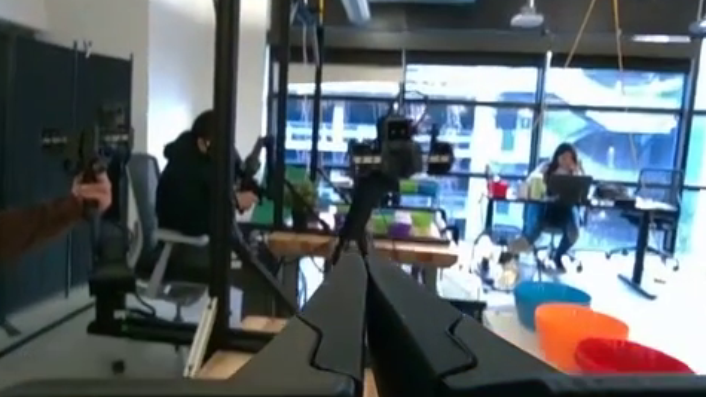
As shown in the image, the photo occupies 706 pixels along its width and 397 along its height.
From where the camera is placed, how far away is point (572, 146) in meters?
4.790

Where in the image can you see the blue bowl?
(553,299)

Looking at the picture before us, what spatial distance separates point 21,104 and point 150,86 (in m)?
1.028

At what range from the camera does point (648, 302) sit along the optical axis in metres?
4.109

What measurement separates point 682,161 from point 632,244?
945 mm

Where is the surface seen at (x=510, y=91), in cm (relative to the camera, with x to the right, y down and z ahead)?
(156.3, -107.0, 491.3)

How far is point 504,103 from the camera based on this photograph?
492.6cm

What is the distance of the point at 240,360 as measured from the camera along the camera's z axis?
2.960ft

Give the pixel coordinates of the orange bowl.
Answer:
(583,333)

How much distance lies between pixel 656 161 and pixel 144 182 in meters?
4.788

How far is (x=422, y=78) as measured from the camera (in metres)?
4.934

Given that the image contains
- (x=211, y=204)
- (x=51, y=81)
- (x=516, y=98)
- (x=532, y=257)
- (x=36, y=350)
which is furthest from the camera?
(x=516, y=98)

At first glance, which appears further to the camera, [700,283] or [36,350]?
[700,283]

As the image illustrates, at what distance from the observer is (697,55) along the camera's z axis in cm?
479.7

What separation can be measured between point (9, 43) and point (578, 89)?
15.642 feet

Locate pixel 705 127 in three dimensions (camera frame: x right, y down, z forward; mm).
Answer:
(3447, -701, 4891)

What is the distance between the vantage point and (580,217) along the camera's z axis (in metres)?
4.876

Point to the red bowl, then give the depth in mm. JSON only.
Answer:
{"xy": [629, 359], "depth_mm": 621}

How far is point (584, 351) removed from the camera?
0.621 meters

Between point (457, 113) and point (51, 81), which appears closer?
point (51, 81)
